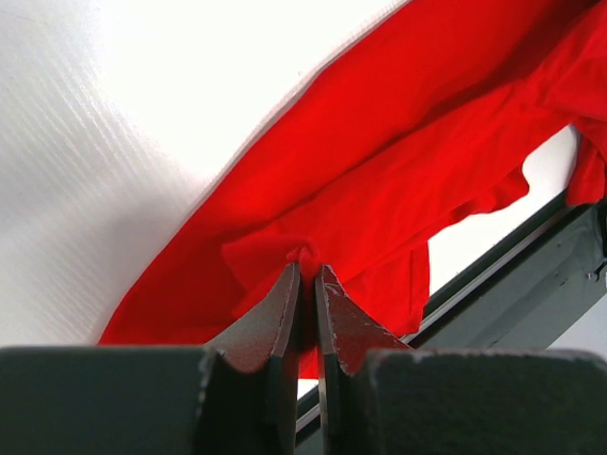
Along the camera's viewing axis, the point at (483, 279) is 39.0 centimeters out.
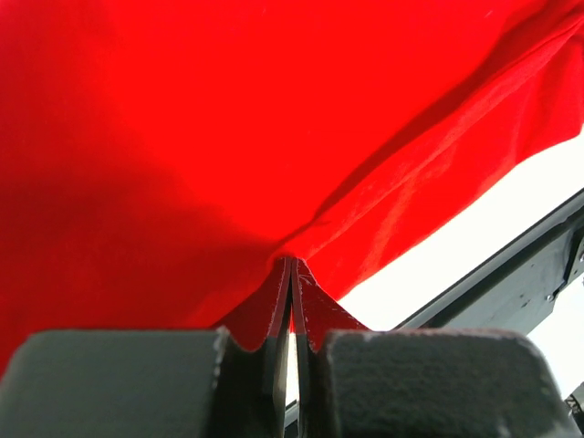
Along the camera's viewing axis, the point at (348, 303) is 20.6 centimeters out.
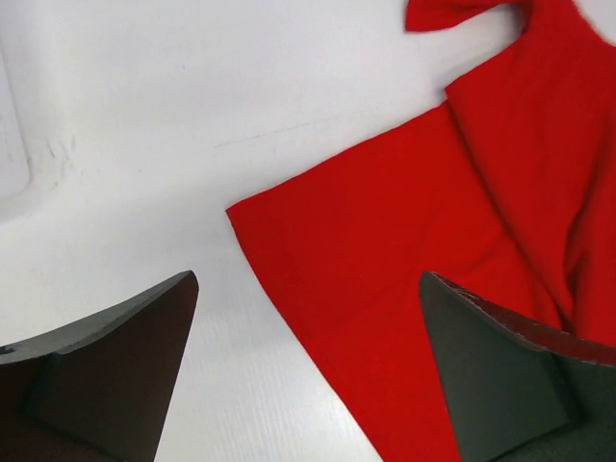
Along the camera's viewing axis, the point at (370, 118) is 31.5 centimeters out.
